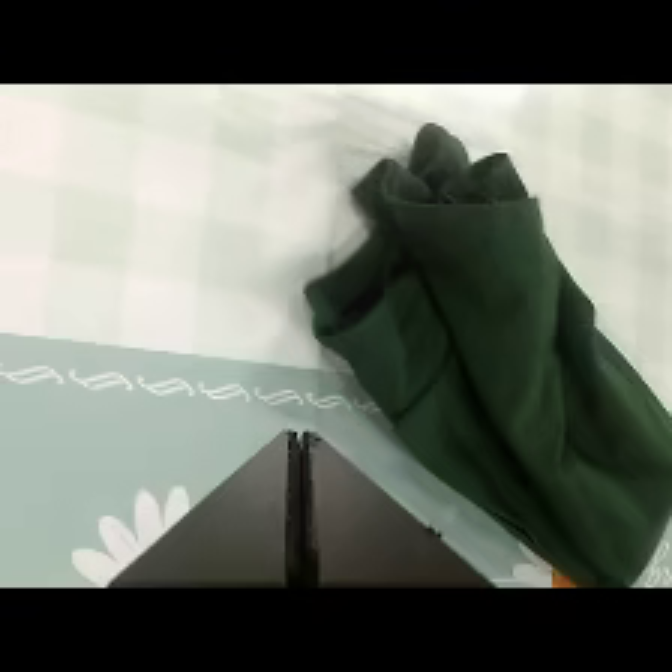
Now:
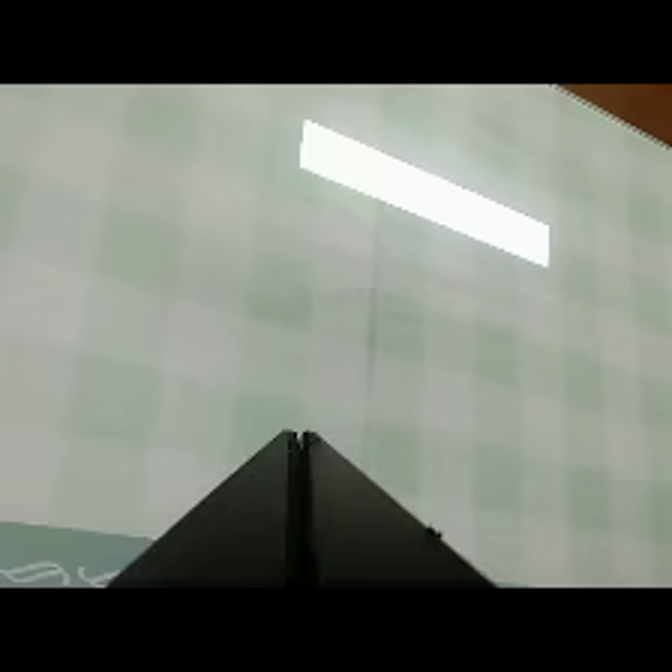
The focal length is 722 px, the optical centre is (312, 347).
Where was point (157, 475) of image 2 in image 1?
[134, 295]
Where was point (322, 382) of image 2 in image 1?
[280, 211]
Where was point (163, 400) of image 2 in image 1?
[135, 229]
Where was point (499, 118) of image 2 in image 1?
out of view
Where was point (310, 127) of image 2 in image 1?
out of view
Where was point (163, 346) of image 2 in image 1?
[132, 179]
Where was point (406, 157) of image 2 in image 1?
out of view
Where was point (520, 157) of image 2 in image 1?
out of view
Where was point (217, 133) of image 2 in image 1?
out of view
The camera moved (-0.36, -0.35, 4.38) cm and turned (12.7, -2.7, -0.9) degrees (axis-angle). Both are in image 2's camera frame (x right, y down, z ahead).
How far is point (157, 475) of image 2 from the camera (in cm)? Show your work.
In image 1: (134, 295)
Lens distortion: small
Corrected for the turn = (134, 295) rotated by (-12.7, 2.7, 0.9) degrees = (168, 453)
Shift in y = 453 − 475 = -22 px
Pixels from centre = 453 − 347 = 106 px
Depth = (focal length × move down − pixels from centre × move ahead) ÷ shift = (722 × (-0.35) − 106 × 4.38) ÷ (-22) = (-252.7 − 464.28) ÷ (-22) = -716.98 ÷ (-22) = 32.6 cm
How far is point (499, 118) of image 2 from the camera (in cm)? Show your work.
In image 1: out of view, so can't triangulate
Depth by eye ≈ 52.7 cm
